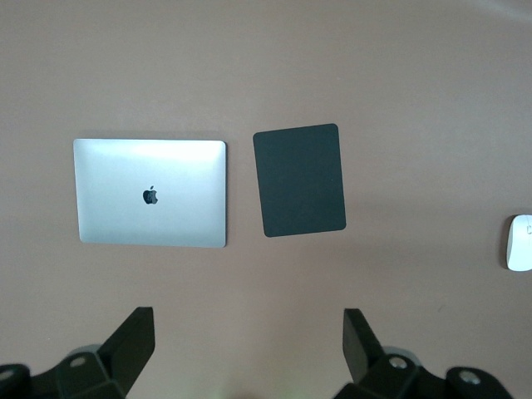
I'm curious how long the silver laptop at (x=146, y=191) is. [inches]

12.0 in

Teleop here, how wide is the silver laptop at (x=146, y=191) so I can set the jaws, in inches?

8.3 in

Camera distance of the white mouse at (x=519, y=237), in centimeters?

61.0 cm

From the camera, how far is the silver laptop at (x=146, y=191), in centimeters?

64.0 cm

